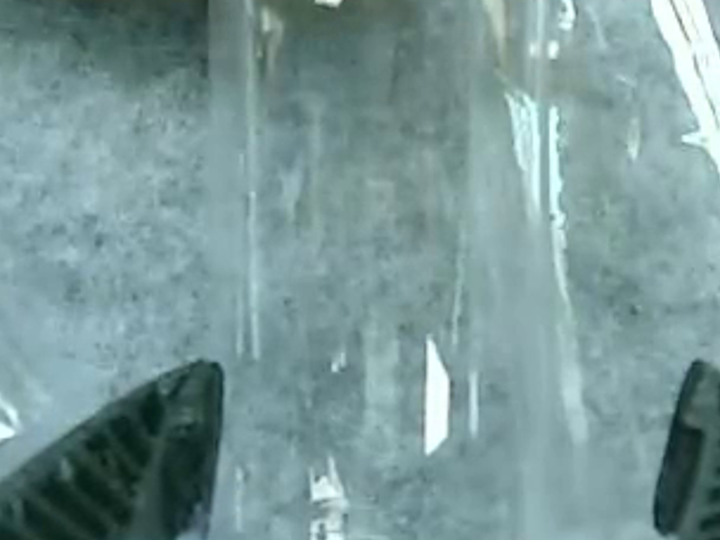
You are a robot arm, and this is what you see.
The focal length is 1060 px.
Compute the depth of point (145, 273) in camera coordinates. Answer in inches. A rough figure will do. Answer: About 6 in.
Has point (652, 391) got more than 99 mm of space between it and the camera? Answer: yes
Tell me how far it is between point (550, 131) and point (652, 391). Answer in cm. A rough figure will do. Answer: The distance is about 4 cm.
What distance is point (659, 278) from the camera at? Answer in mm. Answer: Approximately 162 mm.
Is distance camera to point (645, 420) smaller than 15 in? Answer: yes
